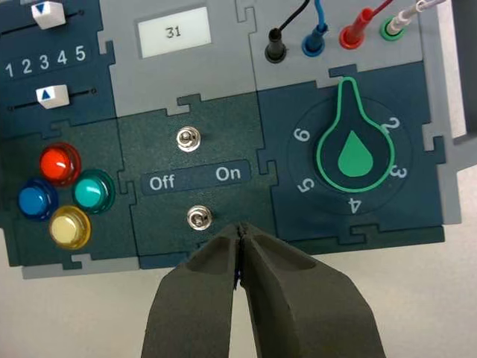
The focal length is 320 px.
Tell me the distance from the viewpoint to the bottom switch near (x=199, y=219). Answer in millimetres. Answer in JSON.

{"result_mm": 214}

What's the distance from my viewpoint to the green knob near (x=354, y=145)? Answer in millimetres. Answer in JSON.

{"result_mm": 176}

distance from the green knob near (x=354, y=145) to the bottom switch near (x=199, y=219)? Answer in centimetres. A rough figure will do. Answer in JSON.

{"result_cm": 11}

